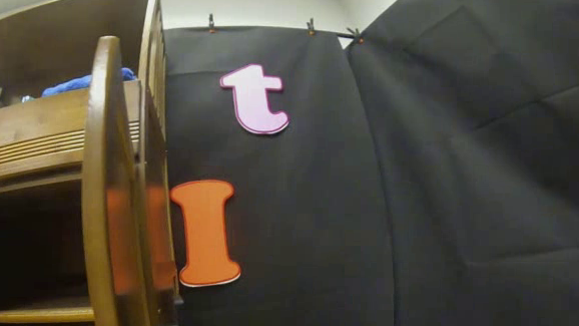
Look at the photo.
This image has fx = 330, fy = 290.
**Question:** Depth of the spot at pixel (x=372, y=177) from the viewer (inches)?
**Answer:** 42.5 in or so.

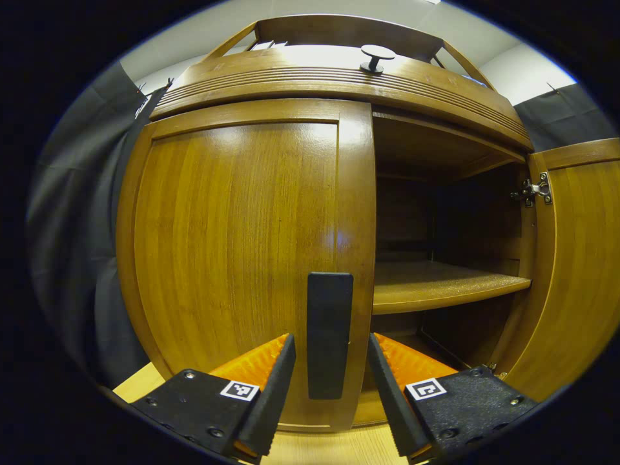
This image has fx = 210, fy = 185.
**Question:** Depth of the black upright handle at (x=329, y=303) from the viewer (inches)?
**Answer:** 5.2 in or so.

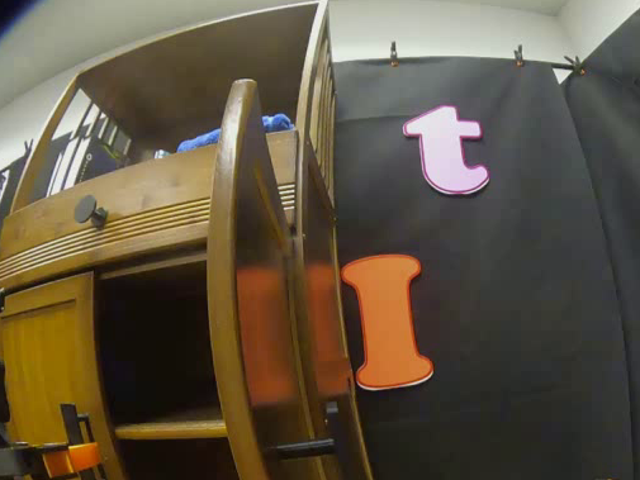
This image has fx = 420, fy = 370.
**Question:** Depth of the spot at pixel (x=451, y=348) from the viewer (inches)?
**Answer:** 32.6 in or so.

